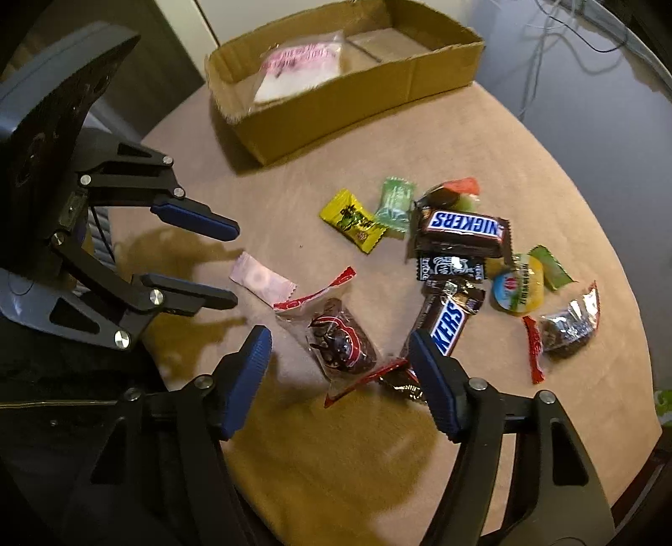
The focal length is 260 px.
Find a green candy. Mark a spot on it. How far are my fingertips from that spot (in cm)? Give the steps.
Where the fingertips would meet: at (339, 338), depth ≈ 12.9 cm
Green candy: at (395, 201), depth ≈ 17.3 cm
Ahead = object depth - fingertip depth = 17.3 - 12.9 = 4.4 cm
Right of the fingertips ≈ 4.0 cm
Down from the fingertips ≈ -8.1 cm
Total distance = sqrt(ahead^2 + right^2 + down^2) = sqrt(4.4^2 + 4.0^2 + (-8.1)^2) = 10.0 cm
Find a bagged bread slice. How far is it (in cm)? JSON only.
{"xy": [298, 67], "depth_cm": 17.8}
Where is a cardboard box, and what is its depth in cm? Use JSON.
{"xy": [336, 105], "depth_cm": 16.6}
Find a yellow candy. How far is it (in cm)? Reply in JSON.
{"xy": [352, 221], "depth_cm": 17.2}
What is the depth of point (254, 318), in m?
0.17
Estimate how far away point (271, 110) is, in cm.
14.4
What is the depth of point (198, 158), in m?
0.21
